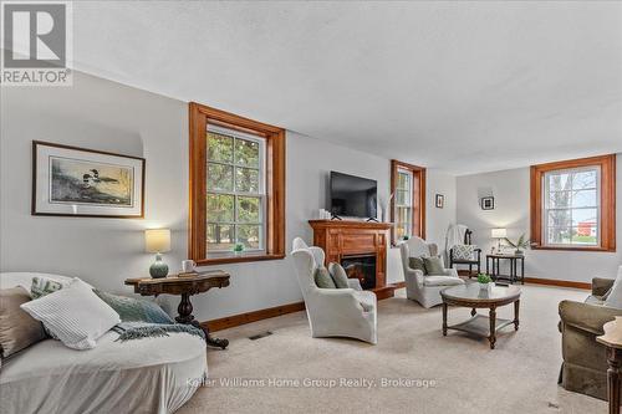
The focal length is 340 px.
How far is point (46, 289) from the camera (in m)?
2.266
